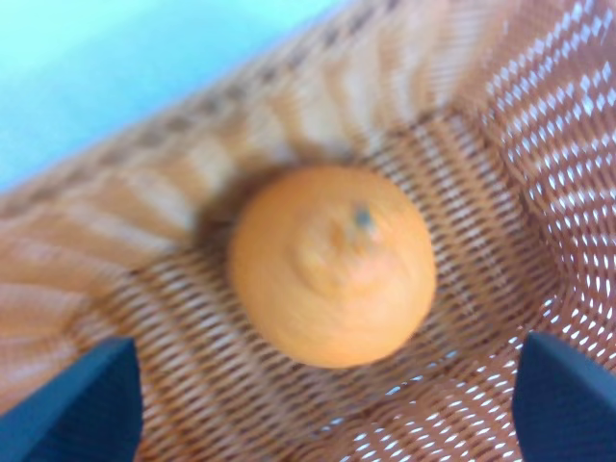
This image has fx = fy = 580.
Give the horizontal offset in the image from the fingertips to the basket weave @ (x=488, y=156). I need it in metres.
Just about 0.082m to the right.

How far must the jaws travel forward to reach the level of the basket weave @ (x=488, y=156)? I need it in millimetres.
Around 171mm to go.

